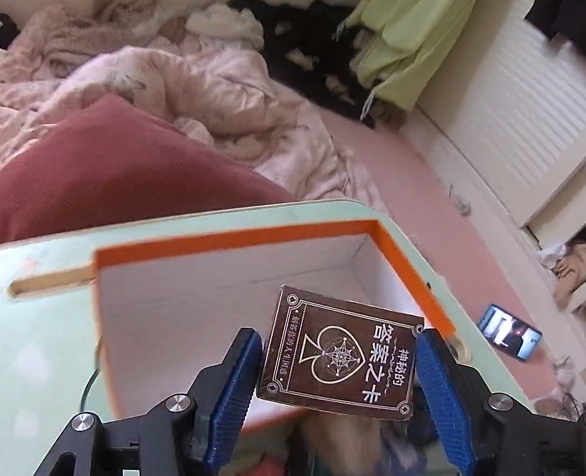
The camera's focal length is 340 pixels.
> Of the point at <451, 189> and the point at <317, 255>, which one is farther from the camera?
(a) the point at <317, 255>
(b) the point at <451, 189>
b
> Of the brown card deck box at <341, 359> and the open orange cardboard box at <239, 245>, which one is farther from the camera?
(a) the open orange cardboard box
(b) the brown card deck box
a
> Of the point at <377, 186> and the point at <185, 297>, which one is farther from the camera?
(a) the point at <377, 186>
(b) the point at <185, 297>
a
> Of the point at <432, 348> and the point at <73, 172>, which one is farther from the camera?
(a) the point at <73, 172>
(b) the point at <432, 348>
a
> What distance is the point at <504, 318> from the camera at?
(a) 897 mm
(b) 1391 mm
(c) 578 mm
c
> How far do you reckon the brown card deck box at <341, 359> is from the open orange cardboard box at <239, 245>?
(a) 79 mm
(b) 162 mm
b
